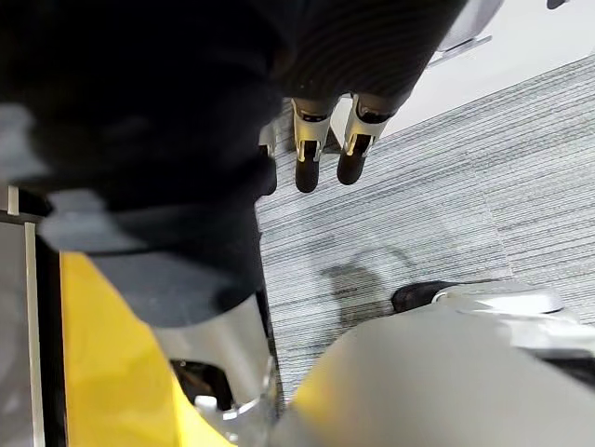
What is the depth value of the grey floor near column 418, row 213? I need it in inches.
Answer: 20.3
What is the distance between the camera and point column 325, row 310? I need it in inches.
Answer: 22.4
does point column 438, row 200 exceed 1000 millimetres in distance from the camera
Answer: No
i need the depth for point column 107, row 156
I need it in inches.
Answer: 1.5
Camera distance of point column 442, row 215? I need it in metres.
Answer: 0.502
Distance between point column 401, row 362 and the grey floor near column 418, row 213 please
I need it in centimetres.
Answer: 46.9
